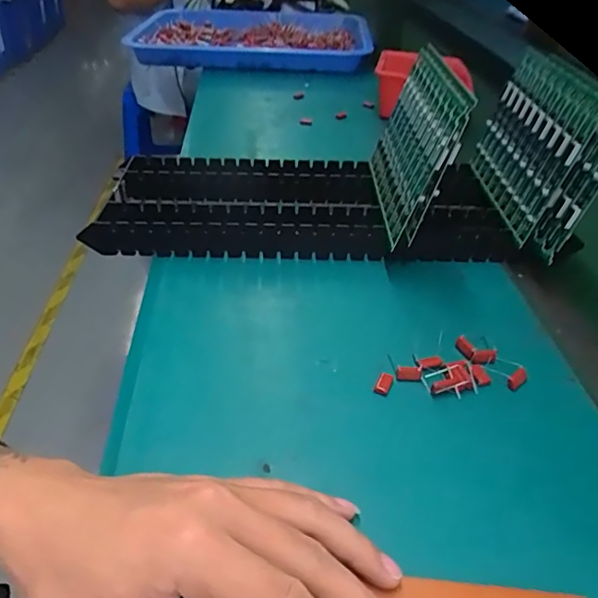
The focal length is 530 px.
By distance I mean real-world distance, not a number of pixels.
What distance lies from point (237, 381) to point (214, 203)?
195 mm

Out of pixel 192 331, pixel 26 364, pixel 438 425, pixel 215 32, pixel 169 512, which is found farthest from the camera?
pixel 26 364

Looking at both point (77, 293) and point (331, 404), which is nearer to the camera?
point (331, 404)

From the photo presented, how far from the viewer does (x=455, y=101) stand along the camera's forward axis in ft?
1.279

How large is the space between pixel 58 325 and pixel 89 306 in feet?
0.400

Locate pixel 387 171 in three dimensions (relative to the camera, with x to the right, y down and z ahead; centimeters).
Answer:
(8.1, -11.7, 49.0)

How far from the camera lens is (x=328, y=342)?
37.5 cm

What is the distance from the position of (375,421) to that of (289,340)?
87 millimetres

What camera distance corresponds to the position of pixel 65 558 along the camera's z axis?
8.27 inches

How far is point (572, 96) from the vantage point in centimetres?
43.0

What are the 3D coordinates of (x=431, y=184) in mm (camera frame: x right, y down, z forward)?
(99, -86, 398)

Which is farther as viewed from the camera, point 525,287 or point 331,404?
point 525,287

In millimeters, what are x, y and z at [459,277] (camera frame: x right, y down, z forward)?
(136, -18, 454)

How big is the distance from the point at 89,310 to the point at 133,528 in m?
1.507

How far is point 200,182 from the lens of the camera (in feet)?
1.683

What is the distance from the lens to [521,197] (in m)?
0.448

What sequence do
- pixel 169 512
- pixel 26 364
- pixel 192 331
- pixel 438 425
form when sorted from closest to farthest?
pixel 169 512 < pixel 438 425 < pixel 192 331 < pixel 26 364

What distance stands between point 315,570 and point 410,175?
0.307 meters

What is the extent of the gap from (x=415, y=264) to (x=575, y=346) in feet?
0.463

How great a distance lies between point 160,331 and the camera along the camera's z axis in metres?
0.378

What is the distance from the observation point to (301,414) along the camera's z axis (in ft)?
1.082

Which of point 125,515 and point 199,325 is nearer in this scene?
point 125,515

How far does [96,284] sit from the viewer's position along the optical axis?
1.597 meters
